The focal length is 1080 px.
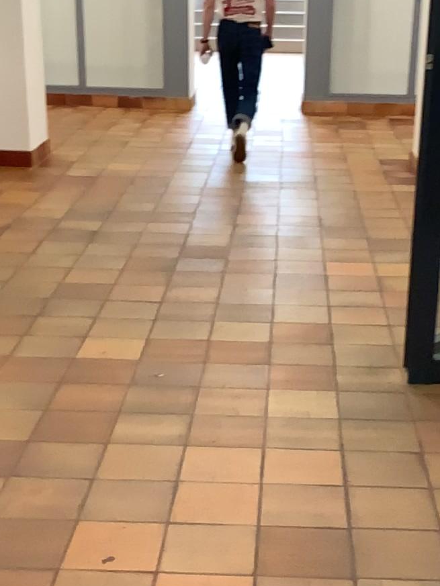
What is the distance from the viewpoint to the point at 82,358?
13.6 ft

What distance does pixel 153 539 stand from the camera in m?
2.88

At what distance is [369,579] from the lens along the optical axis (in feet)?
8.83

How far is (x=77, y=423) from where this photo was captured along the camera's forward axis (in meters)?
3.59

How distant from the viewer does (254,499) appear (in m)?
3.10

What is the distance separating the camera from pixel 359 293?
4.95 m

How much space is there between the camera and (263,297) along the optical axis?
4.87 m

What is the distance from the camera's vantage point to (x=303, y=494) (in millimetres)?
3128
